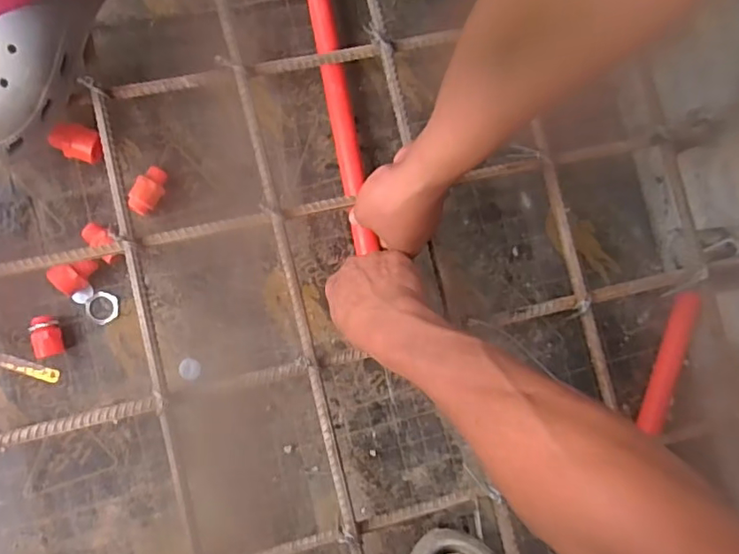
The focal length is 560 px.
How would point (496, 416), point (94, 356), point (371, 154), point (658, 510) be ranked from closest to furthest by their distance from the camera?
point (658, 510), point (496, 416), point (94, 356), point (371, 154)

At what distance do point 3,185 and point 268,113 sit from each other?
285 mm

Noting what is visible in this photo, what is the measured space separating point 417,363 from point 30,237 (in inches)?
16.53

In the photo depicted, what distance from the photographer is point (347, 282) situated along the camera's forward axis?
51.2 cm

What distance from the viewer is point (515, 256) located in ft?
2.118

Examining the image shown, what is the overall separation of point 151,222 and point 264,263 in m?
0.125

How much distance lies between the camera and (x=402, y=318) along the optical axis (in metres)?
0.450

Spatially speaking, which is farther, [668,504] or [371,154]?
[371,154]

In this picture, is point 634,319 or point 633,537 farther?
point 634,319

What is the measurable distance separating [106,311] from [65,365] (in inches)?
2.72

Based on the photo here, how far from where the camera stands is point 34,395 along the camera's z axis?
540mm

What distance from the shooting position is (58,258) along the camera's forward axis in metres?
0.517

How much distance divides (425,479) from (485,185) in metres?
0.333

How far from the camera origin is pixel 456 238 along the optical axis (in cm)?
64.5

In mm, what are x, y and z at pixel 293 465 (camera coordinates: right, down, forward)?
(-81, 199, 588)

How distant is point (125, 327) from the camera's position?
1.851 ft

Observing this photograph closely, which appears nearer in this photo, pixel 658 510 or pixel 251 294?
pixel 658 510

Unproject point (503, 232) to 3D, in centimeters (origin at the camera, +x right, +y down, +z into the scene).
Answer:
(15.1, -5.1, 65.1)

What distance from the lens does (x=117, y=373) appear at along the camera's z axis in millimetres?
558

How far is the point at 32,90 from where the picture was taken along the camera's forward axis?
1.541 ft

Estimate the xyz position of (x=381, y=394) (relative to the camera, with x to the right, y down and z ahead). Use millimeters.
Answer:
(13, 127, 610)

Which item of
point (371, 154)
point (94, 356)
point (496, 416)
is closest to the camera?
point (496, 416)

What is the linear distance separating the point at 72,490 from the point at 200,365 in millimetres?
176
